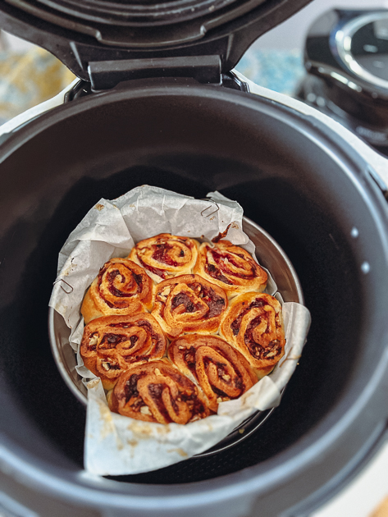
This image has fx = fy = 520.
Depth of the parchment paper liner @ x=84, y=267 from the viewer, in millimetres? ~420mm
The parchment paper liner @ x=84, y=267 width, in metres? ~0.217m
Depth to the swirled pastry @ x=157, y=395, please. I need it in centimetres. ~37.1cm
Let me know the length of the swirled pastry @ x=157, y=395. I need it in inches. ~2.6in
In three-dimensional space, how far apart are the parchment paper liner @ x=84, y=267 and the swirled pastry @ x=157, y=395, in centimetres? ~12.0cm
